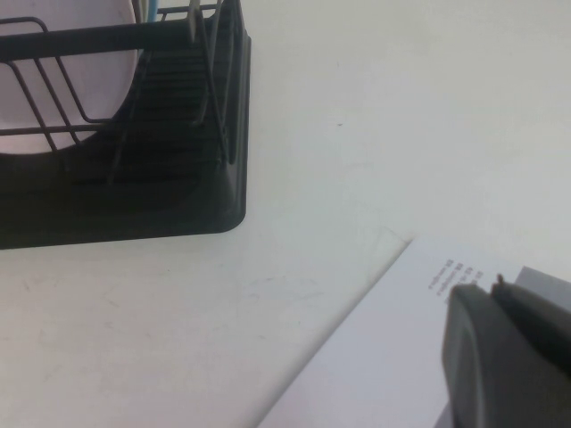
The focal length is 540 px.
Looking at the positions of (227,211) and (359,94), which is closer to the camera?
(227,211)

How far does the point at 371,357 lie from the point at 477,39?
370mm

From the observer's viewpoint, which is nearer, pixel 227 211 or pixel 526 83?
pixel 227 211

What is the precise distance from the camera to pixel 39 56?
283 millimetres

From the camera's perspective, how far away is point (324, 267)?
1.017ft

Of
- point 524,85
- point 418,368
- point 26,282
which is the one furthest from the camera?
point 524,85

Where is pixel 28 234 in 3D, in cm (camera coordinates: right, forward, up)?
(-15.4, 33.6, -0.9)

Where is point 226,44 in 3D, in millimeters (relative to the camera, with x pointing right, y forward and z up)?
(-44, 459, 149)

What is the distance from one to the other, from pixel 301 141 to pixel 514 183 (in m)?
0.152

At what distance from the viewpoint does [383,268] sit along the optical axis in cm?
30.5

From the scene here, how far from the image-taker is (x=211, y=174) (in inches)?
13.05

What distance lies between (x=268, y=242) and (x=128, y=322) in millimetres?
93

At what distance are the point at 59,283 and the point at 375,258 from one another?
0.184 meters

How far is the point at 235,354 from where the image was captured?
267 mm

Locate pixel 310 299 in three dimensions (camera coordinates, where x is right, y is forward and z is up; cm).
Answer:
(1.7, 29.2, -4.3)

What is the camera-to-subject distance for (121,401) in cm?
25.0

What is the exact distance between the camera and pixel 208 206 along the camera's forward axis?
1.092 feet

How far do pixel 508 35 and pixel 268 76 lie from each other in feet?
0.748

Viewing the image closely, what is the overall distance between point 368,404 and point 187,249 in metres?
0.146

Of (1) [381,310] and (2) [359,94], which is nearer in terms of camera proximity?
(1) [381,310]

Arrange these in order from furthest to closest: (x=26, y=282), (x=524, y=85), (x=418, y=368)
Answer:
(x=524, y=85), (x=26, y=282), (x=418, y=368)

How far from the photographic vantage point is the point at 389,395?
9.36 inches

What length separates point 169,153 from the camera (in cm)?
36.4
